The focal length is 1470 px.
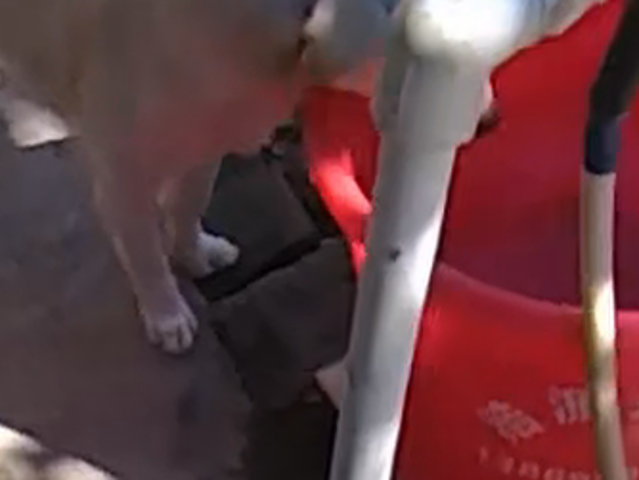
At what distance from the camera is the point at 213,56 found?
860 millimetres

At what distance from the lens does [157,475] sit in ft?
3.434

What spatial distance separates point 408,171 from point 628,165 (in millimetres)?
482

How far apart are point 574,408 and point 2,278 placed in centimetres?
54.7

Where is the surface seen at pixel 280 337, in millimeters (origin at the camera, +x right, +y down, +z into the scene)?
(-31, 76, 1146)

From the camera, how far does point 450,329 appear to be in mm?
780

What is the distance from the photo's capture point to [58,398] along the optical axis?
1.099m

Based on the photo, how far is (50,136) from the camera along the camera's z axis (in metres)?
1.292

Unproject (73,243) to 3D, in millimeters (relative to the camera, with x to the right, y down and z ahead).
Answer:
(-198, 3, 1180)

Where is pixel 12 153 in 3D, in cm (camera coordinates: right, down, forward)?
(-26.5, -7.4, 126.1)

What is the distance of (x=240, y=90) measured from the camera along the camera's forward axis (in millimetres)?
864

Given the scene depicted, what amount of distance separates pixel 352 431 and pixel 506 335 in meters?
0.300

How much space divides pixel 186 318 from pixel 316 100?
308 millimetres

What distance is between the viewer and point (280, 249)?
3.890ft

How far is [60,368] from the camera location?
112.2 centimetres

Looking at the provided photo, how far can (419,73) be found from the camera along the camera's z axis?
1.207 ft
